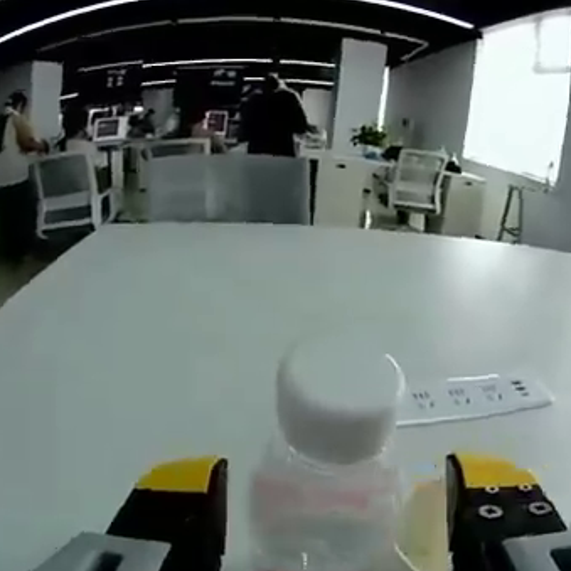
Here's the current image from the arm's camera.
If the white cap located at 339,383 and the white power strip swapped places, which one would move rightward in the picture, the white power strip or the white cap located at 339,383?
The white cap.
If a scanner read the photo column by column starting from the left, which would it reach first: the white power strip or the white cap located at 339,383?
The white cap.
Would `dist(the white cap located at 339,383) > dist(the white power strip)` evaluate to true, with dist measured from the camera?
No.
